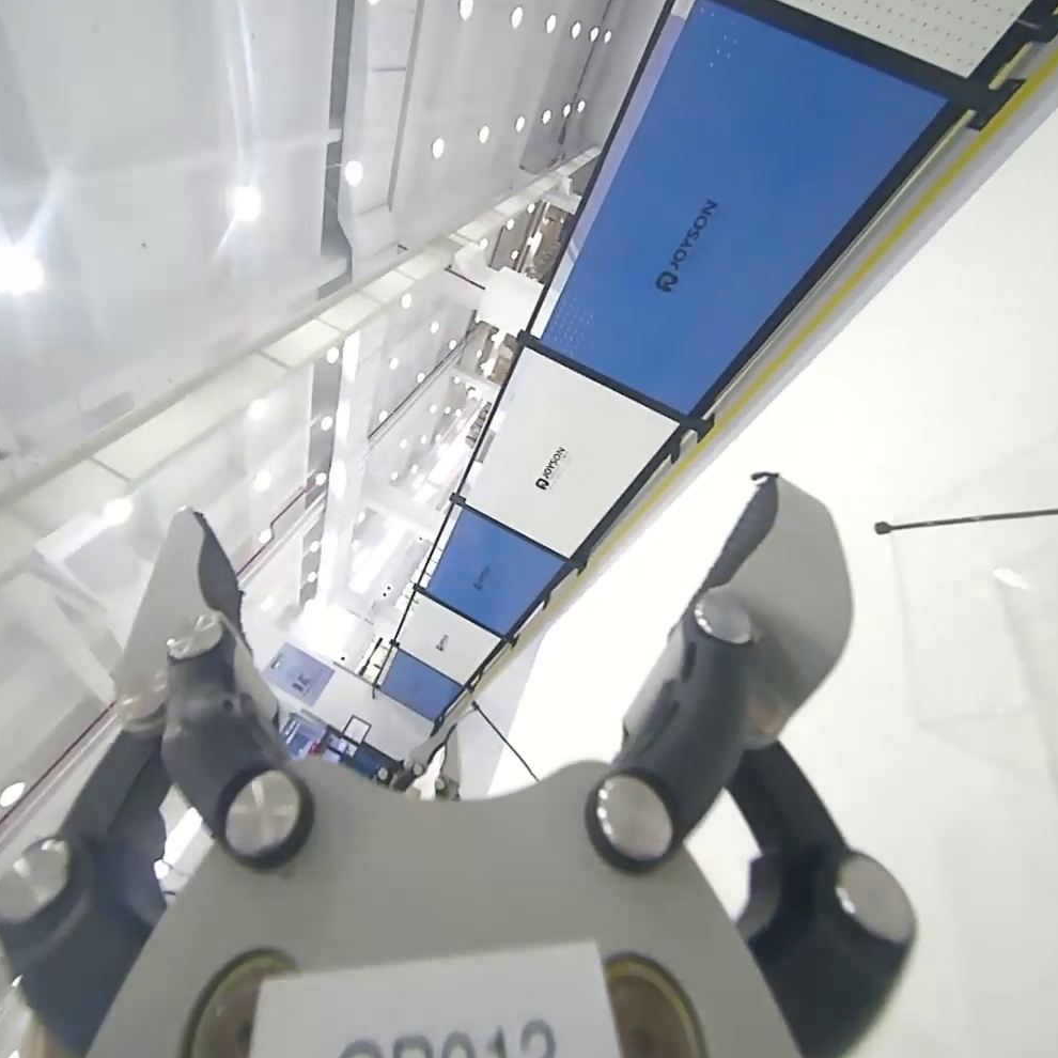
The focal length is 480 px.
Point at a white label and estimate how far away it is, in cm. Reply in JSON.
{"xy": [530, 1011], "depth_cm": 4.3}
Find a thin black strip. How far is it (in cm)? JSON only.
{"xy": [958, 522], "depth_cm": 22.2}
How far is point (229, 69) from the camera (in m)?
3.116
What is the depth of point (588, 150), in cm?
643.2
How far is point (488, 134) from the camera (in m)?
5.448
